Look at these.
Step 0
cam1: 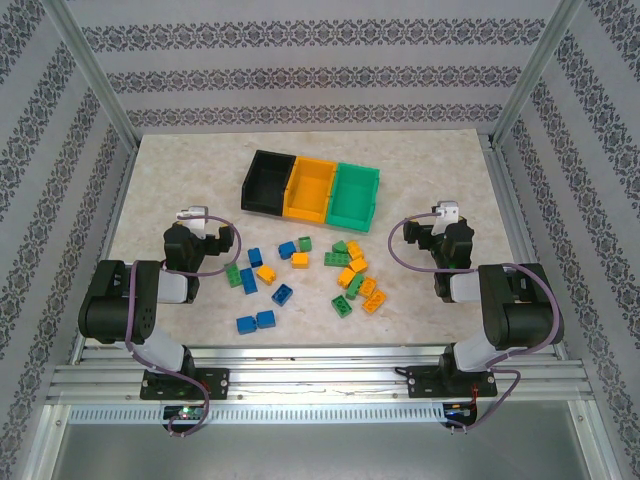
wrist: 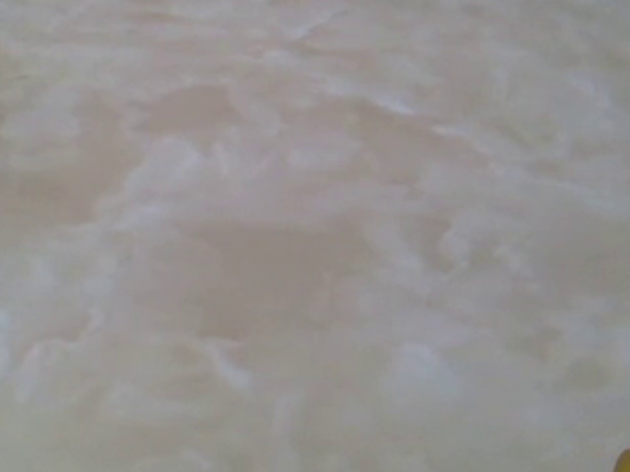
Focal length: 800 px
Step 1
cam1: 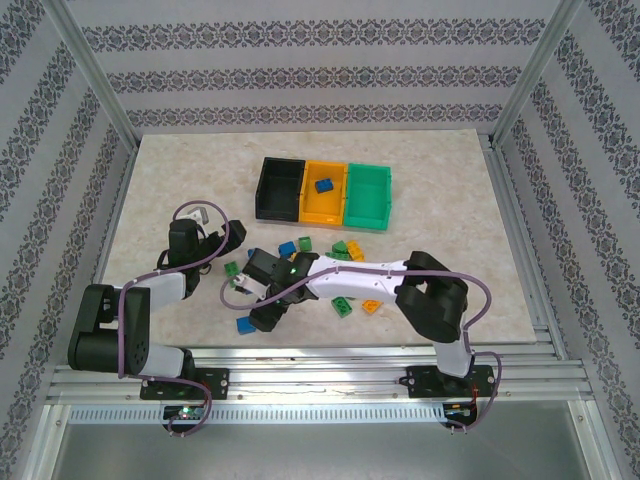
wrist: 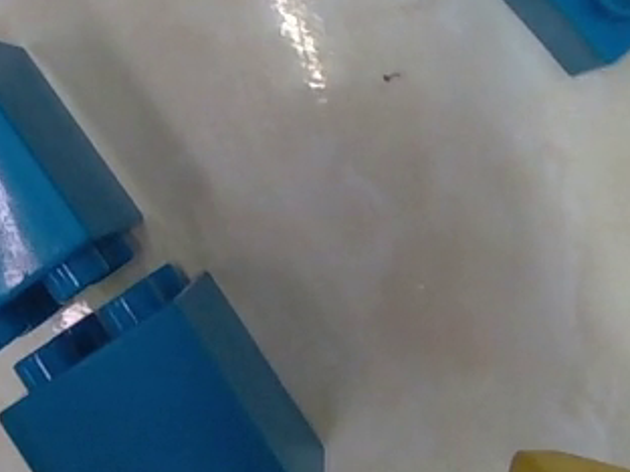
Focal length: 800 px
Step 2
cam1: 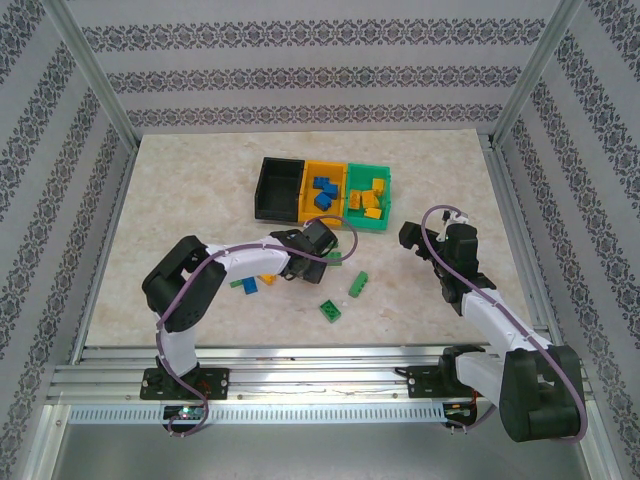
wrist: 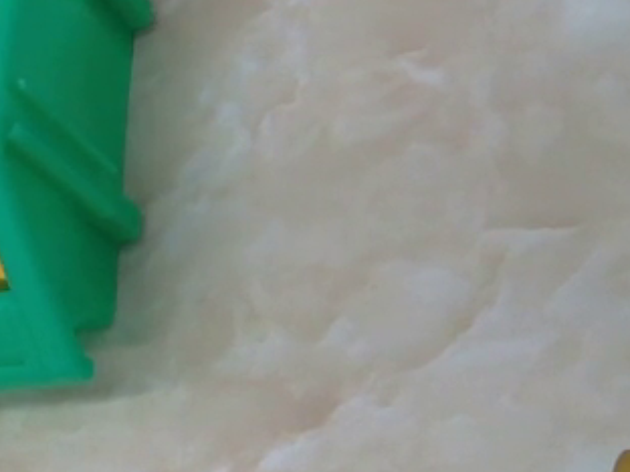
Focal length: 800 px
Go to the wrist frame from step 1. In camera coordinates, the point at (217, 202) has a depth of 14 centimetres.
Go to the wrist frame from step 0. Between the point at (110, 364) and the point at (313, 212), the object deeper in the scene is the point at (313, 212).
